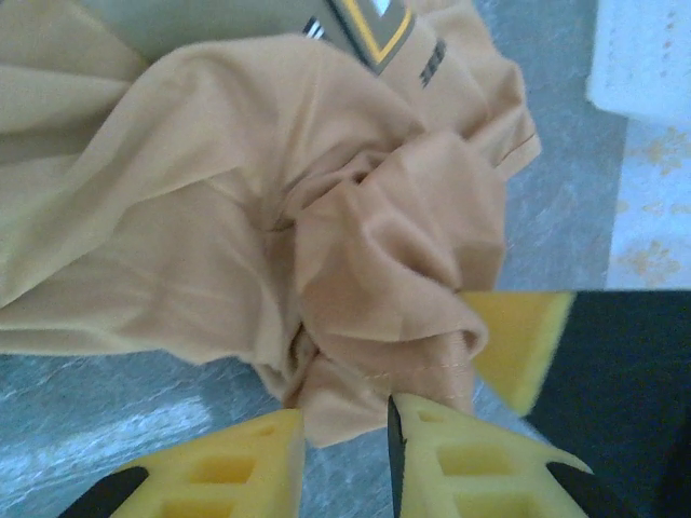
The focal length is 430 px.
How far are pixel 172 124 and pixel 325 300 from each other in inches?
2.28

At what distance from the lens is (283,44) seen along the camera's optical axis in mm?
110

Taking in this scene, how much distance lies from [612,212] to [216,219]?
53.0 centimetres

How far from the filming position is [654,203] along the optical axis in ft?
1.77

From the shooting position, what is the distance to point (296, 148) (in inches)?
4.97

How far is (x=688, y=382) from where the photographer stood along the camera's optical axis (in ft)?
0.30

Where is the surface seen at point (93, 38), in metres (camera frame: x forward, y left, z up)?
(0.091, 0.053, 0.048)

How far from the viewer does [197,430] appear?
0.15 m

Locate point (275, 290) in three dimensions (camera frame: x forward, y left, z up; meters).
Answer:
(0.131, 0.020, -0.009)

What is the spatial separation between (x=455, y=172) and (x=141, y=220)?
0.10 metres

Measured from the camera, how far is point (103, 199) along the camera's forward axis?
0.320 ft

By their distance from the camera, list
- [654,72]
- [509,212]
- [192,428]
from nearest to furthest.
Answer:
[192,428] < [509,212] < [654,72]

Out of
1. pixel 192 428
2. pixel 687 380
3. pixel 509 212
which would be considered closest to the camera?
pixel 687 380

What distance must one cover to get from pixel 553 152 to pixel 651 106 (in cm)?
8.5

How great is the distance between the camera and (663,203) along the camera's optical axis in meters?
0.53

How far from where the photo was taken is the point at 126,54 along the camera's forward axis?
3.78 inches

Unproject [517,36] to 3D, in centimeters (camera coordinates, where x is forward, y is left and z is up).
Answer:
(27.9, -11.8, 14.9)

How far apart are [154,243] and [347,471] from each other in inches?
6.36

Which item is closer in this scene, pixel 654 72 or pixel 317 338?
pixel 317 338

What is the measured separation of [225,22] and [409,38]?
3.13 inches

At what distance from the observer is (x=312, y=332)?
4.63 inches

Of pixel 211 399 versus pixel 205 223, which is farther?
pixel 211 399
